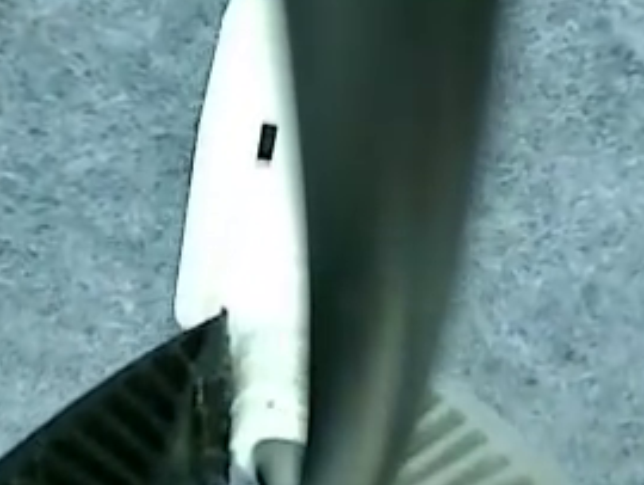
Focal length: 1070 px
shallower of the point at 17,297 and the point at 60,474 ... The point at 60,474
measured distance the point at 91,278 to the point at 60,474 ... 1.0 inches
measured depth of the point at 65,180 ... 4.4 inches
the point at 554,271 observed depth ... 4.7 inches
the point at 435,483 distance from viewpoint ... 4.0 inches
